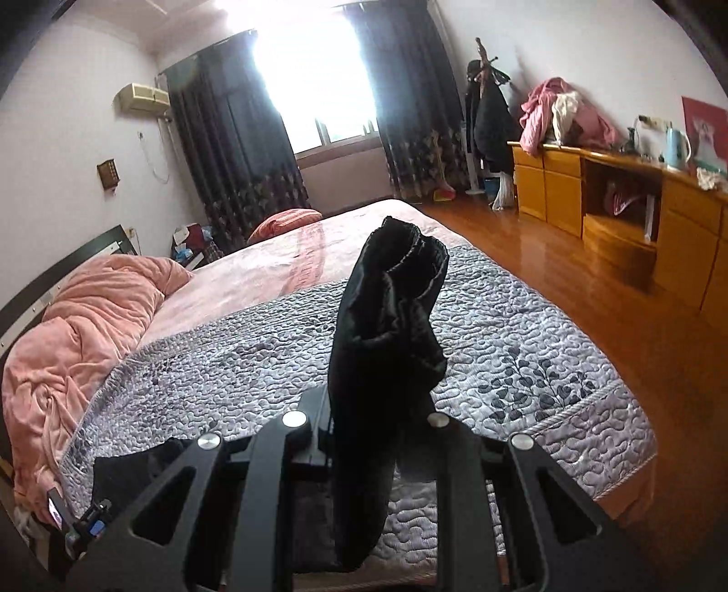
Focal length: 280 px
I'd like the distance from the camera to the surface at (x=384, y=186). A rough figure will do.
3.2 metres
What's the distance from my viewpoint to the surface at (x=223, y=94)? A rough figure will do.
2.3 metres
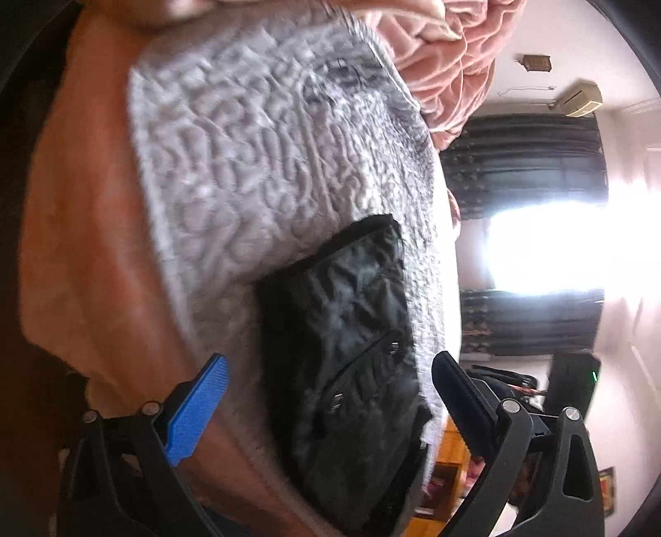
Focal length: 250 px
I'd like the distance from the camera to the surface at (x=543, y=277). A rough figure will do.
2.6 metres
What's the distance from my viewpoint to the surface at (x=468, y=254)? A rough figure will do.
3.0 metres
